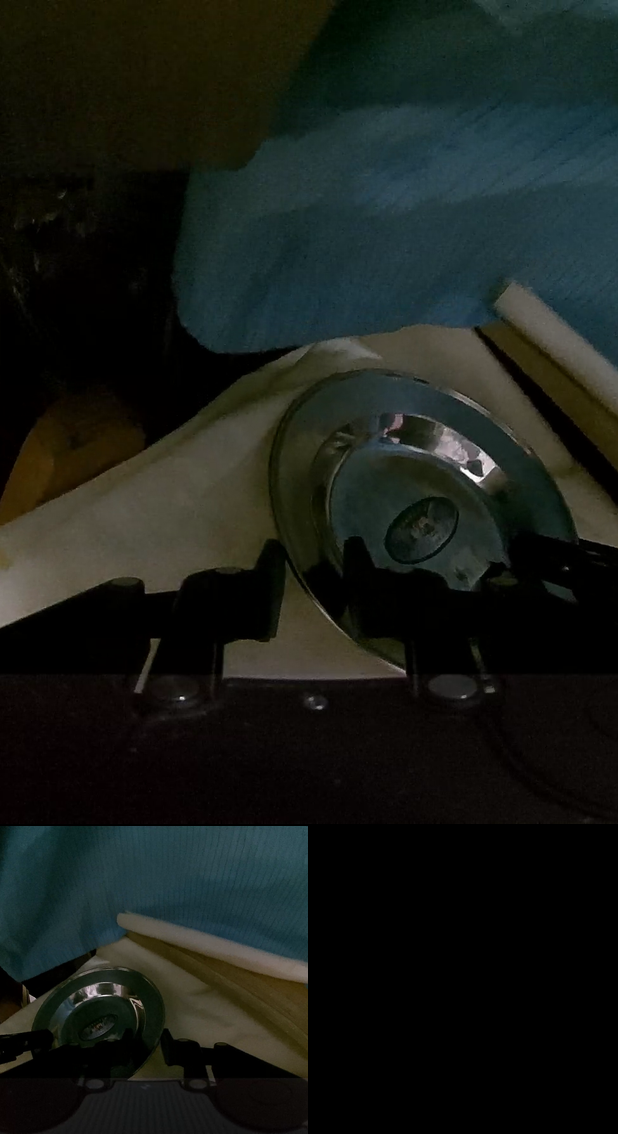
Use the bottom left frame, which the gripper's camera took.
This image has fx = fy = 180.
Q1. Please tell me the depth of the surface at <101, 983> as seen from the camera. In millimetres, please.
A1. Its depth is about 172 mm.

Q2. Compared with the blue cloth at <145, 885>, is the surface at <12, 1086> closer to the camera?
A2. Yes

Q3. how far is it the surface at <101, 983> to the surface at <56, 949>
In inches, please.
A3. Close to 2.6 in.

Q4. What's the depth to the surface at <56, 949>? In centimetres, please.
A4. Somewhere near 17.0 cm.

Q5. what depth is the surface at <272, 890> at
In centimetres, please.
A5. About 10.7 cm.

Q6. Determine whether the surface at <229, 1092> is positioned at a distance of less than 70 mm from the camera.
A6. Yes

